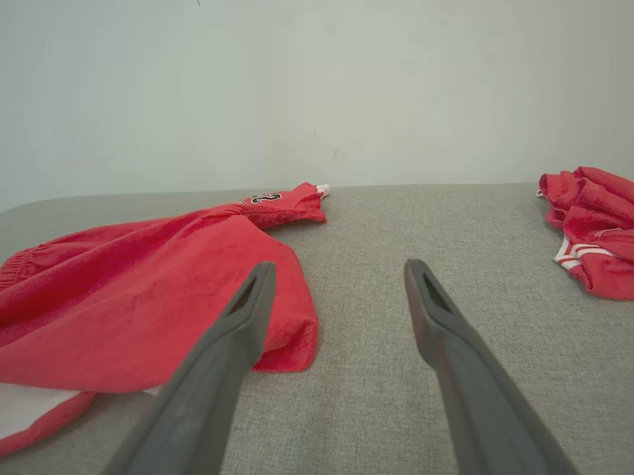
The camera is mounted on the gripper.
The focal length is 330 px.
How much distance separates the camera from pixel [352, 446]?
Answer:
About 152 mm from the camera.
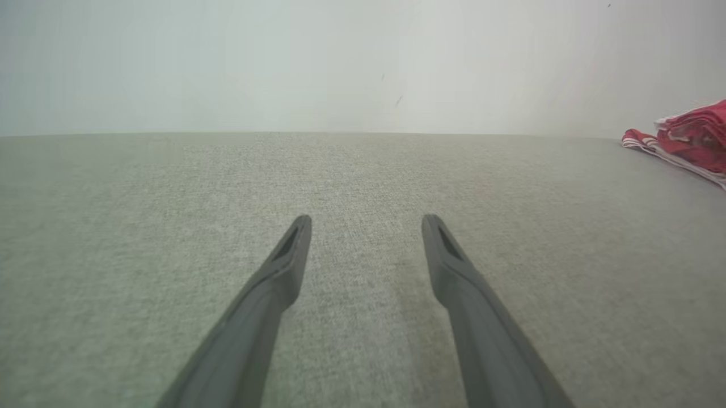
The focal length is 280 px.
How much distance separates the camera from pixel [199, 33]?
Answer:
About 340 mm from the camera.
